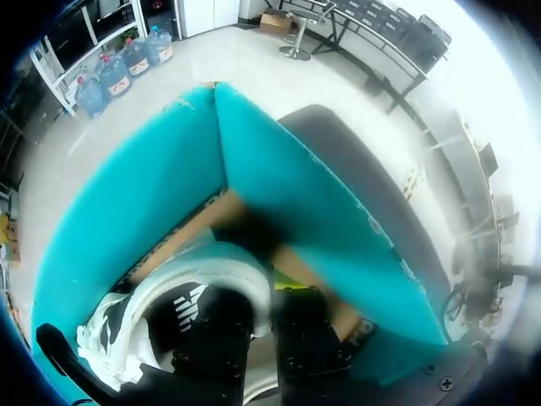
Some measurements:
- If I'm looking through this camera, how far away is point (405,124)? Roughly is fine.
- Roughly 150 cm.
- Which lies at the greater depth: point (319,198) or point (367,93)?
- Point (367,93).
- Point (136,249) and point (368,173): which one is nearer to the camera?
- Point (136,249).
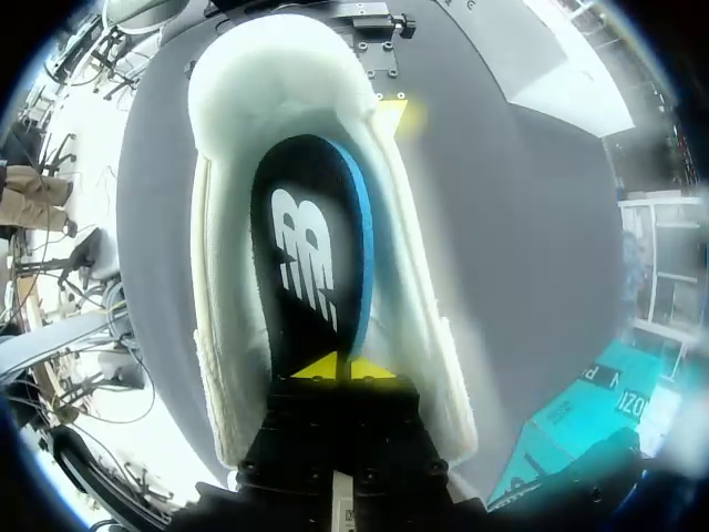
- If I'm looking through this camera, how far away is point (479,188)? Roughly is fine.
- Roughly 15 cm.
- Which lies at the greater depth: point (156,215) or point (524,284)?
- Point (524,284).
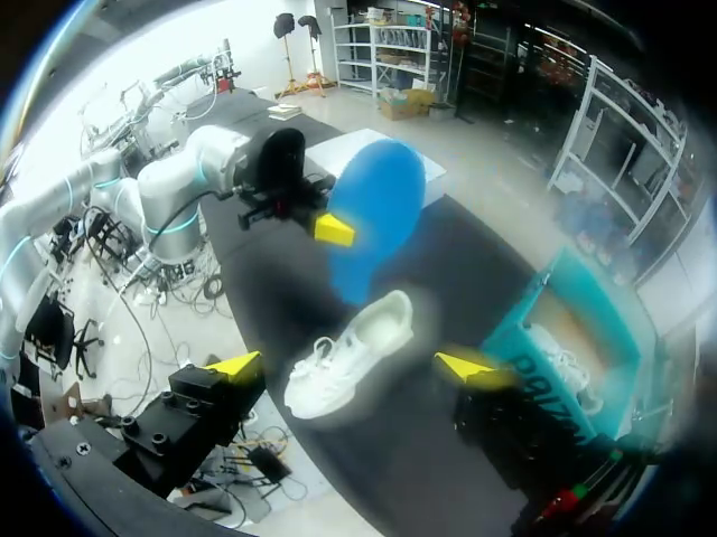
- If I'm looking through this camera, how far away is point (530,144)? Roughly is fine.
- Roughly 250 cm.
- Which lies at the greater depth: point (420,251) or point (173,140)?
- Point (173,140).
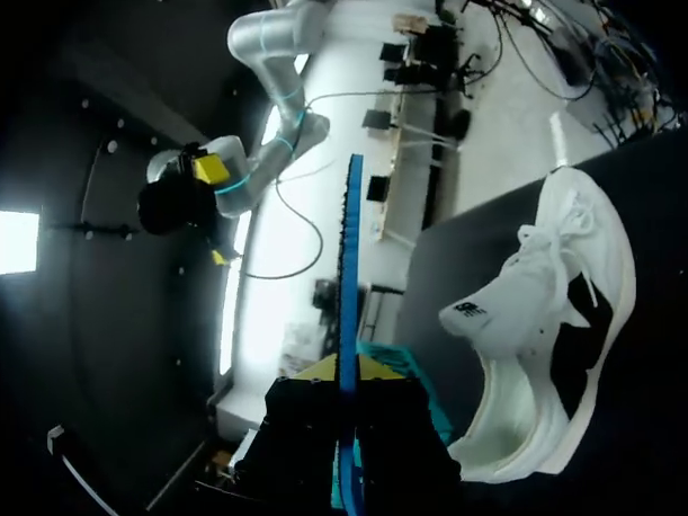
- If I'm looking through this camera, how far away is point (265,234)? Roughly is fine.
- Roughly 329 cm.
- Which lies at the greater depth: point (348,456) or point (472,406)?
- Point (472,406).
